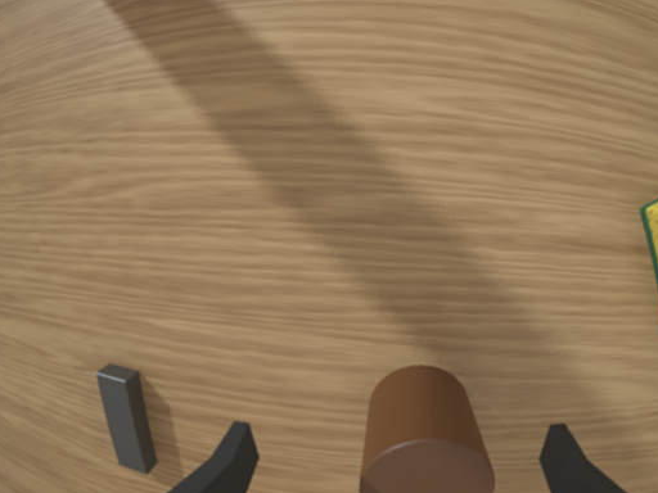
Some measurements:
From this vantage point, how far off is the block at (127,417) in millimetres? No need to be exact. -> Approximately 219mm.
I want to know how far the cylinder at (423,453) is from the camera. (in millimetres) No need to be exact. -> Approximately 131mm.
Let me know the depth of the spot at (369,339). (in millimetres) No need to be exact. -> Approximately 201mm.
How far away from the viewer does the spot at (388,338) sit in millimetres? No need to be exact. -> Approximately 199mm.
More than 140mm between the camera and the spot at (342,149)? -> Yes.
dist the block at (127,417) to the cylinder at (423,453) in millimetres? No need to be exact. -> Approximately 194mm.
Based on this photo, what's the distance between the spot at (625,112) and the spot at (423,98) in millimetres? No need to be exact. -> Approximately 115mm.
How far apart, point to point, are the spot at (369,339) and the spot at (388,338) in millimetres? No need to be exact. -> Approximately 10mm.
